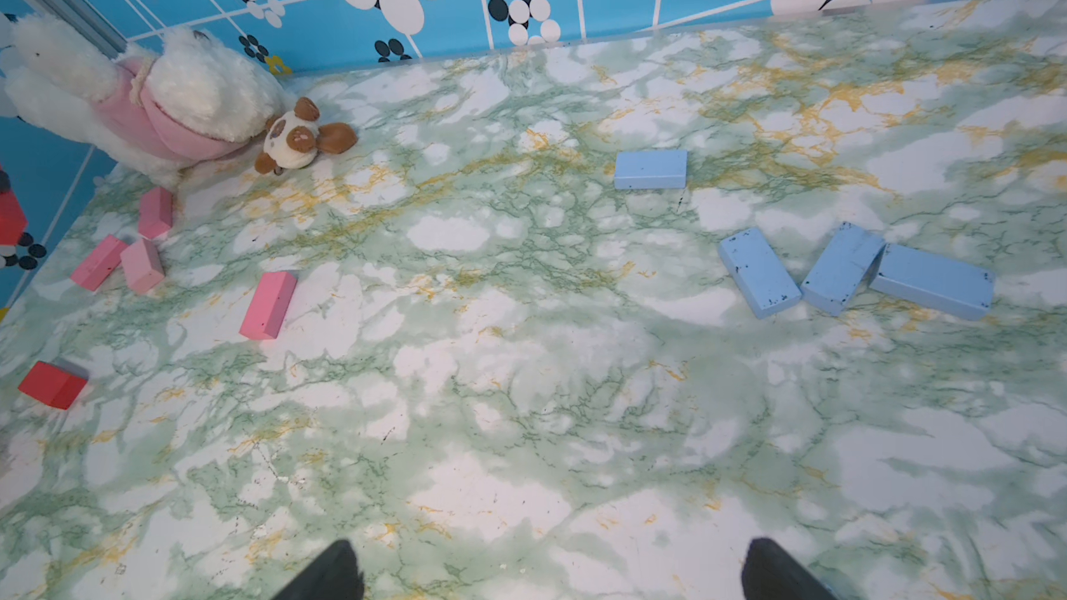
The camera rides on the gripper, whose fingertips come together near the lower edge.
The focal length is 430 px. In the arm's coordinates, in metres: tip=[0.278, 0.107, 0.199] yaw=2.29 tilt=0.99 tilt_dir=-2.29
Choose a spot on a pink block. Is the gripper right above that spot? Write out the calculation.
Pink block: at (269, 306)
Where the gripper would land: (601, 572)
Offset right in the image ≈ -0.290 m
Offset up in the image ≈ 0.197 m
Image right, in the arm's axes = (cos(yaw), sin(yaw)) = (cos(2.29), sin(2.29)) = (-0.659, 0.752)
Image up, in the arm's axes = (-sin(yaw), cos(yaw)) = (-0.752, -0.659)
Move = offset right * image right + offset up * image up = -0.290 * (-0.659, 0.752) + 0.197 * (-0.752, -0.659) = (0.043, -0.348) m
Goal = tip + move = (0.278, 0.107) + (0.043, -0.348) = (0.321, -0.241) m
Length of the move = sqrt(0.043^2 + (-0.348)^2) = 0.351 m
Lined up (within 0.02 m)? 0.351 >= 0.02, so no
